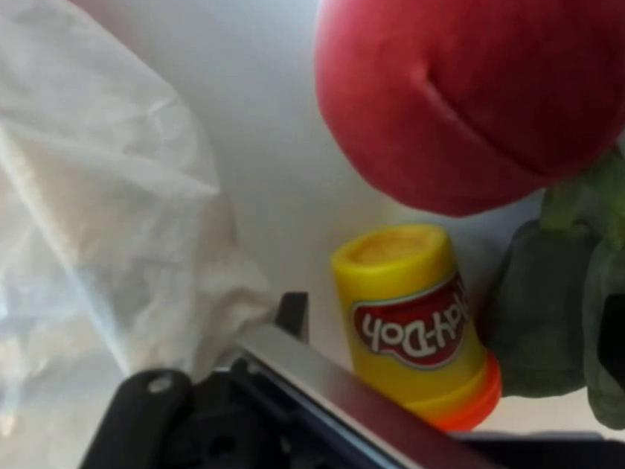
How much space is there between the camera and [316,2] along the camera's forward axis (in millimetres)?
158

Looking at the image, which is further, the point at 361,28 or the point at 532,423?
the point at 532,423

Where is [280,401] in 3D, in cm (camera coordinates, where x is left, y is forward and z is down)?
(0.6, 10.0, 3.0)

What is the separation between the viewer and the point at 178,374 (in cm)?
10.6

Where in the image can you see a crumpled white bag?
[60,211]

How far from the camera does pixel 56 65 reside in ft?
0.457

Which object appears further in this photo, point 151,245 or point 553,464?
point 151,245

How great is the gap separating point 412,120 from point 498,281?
96mm

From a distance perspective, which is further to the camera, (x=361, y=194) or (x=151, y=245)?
(x=361, y=194)

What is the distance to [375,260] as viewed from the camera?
0.158m

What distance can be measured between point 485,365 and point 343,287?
52mm

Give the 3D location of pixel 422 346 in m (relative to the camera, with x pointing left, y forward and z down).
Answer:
(-0.032, 0.155, 0.032)

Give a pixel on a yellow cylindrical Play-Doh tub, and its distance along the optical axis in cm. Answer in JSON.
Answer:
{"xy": [405, 315], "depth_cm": 15.4}

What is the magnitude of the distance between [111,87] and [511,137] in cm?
10.0

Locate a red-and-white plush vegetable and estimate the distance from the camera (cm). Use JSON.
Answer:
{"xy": [492, 77], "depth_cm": 9.9}

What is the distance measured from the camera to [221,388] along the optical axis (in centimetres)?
11.2

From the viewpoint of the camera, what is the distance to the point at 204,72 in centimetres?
16.8

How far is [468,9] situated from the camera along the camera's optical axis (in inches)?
3.77

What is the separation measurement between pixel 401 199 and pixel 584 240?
6.8cm

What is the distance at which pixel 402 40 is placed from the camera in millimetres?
101
